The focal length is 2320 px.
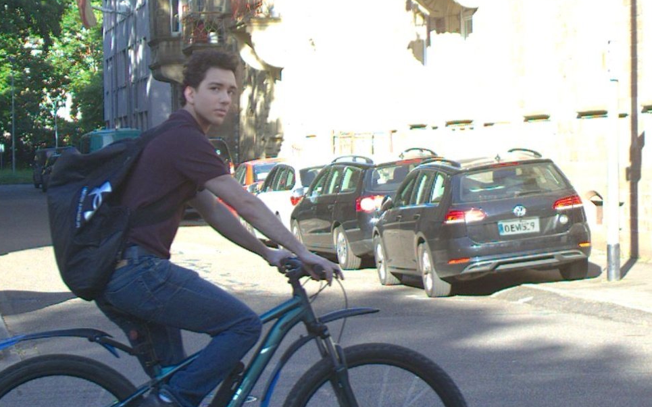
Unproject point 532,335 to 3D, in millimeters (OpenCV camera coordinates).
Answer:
(1718, 1087, 19404)

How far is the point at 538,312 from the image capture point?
74.2ft

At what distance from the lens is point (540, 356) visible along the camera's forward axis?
1699cm

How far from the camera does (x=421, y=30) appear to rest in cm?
4339

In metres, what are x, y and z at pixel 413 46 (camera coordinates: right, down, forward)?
(1.95, -3.51, 52.11)

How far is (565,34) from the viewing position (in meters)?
34.3

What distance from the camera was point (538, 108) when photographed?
1381 inches

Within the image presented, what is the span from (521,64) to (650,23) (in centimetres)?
701

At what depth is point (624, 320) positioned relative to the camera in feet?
68.9

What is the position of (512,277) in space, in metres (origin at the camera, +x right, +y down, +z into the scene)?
(2.14, 0.84, 26.71)

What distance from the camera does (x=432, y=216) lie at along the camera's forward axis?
25465 millimetres

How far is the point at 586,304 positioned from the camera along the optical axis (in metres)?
22.6

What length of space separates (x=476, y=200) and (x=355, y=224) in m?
6.95

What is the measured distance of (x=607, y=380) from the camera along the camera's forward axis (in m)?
14.5
